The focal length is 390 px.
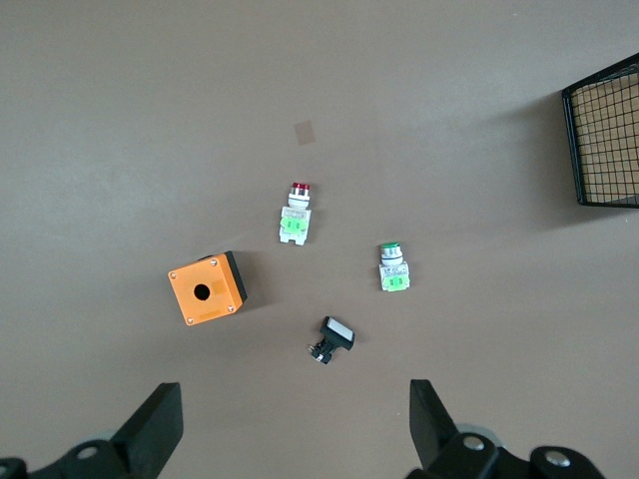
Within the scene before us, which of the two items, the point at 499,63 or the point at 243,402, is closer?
the point at 499,63

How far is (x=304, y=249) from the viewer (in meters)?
0.550

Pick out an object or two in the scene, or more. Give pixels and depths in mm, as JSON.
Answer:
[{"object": "switches", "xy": [340, 332], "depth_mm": 536}]

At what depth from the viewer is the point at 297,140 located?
1.735ft

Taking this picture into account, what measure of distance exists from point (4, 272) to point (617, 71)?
33.15 inches

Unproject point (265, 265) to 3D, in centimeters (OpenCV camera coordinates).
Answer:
(-8.2, 3.2, 55.5)

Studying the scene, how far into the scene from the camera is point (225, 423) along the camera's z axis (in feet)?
1.944

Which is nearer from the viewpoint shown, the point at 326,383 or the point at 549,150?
the point at 549,150

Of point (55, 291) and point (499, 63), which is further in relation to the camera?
point (55, 291)

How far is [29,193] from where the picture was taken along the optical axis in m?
0.557

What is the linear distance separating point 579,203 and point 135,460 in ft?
1.912

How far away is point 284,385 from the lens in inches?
22.79

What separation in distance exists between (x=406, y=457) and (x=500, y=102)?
0.530m

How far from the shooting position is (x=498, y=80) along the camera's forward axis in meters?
0.505

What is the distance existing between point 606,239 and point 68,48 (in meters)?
0.783

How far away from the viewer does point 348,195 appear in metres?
0.536

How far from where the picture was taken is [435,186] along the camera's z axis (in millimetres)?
528

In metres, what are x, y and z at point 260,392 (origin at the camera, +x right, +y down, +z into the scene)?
(-0.094, 0.225, 0.582)
